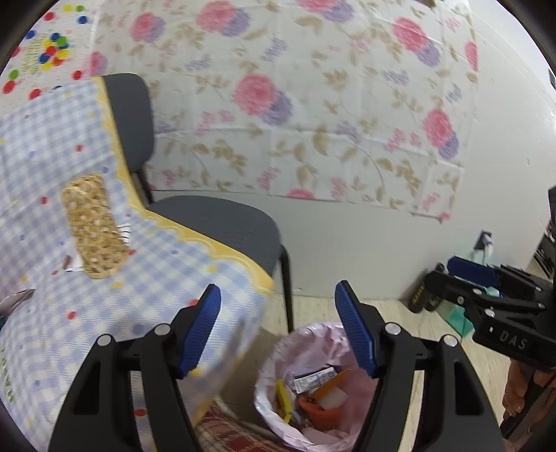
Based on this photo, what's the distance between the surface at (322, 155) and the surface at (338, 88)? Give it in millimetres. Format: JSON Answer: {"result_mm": 183}
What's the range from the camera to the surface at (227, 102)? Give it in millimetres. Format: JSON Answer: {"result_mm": 457}
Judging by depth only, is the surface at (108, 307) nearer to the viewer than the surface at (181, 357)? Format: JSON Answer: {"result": false}
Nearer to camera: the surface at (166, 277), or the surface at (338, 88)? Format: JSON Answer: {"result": "surface at (166, 277)"}
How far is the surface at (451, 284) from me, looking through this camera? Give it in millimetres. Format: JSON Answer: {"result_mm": 113}
